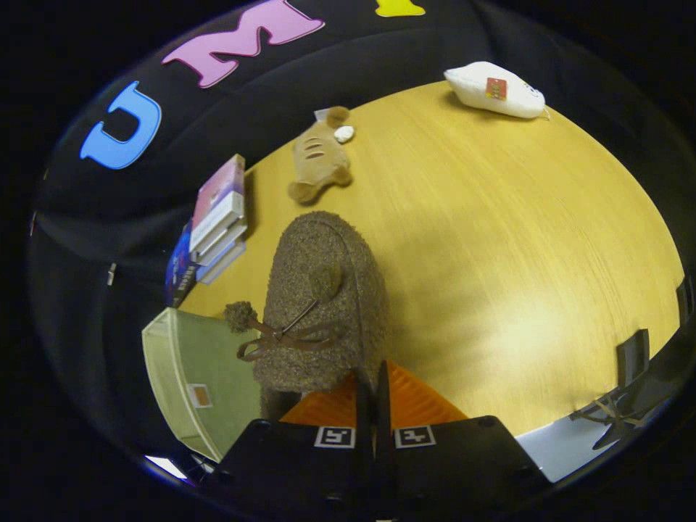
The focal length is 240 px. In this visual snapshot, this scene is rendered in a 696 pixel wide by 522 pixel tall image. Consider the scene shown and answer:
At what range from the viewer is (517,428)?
6.02 inches

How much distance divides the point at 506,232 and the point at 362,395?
0.264 meters

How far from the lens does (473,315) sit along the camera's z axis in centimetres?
23.5

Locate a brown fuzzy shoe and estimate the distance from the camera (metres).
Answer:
(322, 304), 0.131 metres

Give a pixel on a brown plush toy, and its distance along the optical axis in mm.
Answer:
[319,162], 386 mm

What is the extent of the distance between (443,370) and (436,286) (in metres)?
0.116

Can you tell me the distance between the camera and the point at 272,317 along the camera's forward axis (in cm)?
13.7

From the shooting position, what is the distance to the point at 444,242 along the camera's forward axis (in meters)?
0.282

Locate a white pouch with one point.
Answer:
[494,88]

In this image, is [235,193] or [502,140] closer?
[502,140]

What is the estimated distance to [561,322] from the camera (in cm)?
17.5

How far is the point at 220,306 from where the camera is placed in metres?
0.480

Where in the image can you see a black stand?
(619,406)

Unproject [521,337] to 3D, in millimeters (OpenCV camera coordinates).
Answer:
(188, 96, 197)

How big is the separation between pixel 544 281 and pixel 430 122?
37.8 centimetres

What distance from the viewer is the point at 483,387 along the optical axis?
0.199 m

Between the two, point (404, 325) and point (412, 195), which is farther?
point (412, 195)

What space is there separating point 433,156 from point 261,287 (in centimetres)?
40.4

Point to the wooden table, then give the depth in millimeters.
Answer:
(520, 254), 226 millimeters

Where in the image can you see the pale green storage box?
(195, 377)

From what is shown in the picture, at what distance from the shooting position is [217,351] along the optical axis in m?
0.285

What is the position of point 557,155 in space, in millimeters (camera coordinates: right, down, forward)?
(312, -196, 219)

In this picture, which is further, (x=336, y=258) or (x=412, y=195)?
(x=412, y=195)
